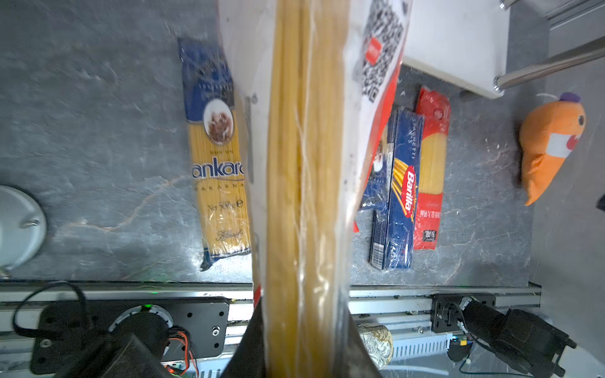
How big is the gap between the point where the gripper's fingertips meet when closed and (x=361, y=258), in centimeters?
32.1

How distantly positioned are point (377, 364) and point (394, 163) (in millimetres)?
312

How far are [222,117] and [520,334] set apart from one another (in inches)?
22.74

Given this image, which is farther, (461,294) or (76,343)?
(461,294)

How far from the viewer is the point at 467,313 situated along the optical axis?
1.467 feet

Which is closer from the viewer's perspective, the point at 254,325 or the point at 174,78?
the point at 254,325

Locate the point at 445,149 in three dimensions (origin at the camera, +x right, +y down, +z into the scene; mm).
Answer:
(281, -56, 416)

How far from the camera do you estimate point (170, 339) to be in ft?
0.884

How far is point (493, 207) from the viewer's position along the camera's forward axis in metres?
0.519

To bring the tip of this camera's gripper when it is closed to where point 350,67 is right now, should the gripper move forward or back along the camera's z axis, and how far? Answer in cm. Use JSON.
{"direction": "back", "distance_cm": 4.3}

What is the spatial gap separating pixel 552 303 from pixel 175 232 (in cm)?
92.9

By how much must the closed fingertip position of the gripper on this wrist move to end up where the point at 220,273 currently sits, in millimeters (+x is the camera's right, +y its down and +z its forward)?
(-117, 74, 209)

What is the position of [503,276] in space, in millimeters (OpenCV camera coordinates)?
(505, 229, 532)

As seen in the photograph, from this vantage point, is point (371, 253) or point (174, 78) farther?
point (371, 253)

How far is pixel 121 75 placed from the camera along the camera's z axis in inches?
10.45

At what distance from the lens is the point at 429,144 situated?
40.0cm

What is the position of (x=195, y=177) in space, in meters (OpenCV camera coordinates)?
(-0.135, -0.003, 0.270)

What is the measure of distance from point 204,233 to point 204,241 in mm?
11

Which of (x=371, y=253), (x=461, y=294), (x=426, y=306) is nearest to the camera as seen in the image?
(x=371, y=253)

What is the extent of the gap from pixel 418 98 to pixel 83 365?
542 mm

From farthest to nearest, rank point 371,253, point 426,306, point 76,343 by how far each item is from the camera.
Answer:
point 426,306, point 371,253, point 76,343

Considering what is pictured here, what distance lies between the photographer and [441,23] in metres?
0.366

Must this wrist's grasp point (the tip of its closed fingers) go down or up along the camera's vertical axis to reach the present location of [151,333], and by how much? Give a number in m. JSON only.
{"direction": "down", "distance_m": 0.113}

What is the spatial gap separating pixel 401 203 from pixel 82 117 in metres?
0.455

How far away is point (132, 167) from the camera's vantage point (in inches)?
10.60

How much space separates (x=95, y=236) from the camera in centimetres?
25.6

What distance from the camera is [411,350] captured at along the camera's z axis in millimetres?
424
